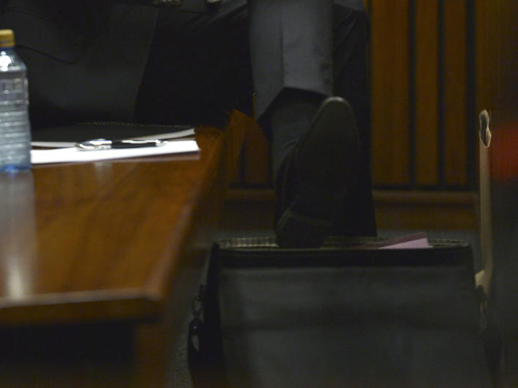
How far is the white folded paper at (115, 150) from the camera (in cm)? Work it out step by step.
Endpoints: (31, 155), (198, 146)
True size ≈ 27.0 cm
Apparent size = √((198 - 31)² + (155 - 146)²) = 167 px
Focal length ≈ 6220 px
Distance = focal length · true size / apparent size = 6220 · 27.0 / 167 = 1005.6 cm
